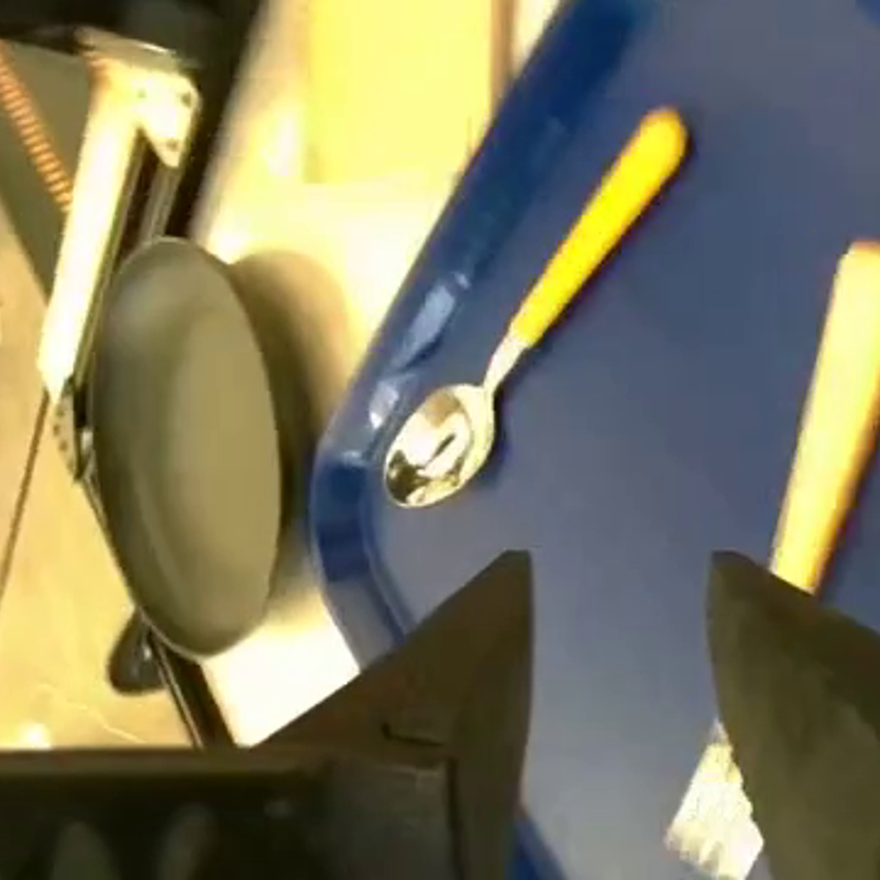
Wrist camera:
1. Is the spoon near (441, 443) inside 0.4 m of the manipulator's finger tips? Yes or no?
yes
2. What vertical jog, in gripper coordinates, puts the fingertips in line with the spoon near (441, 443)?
down by 0.045 m
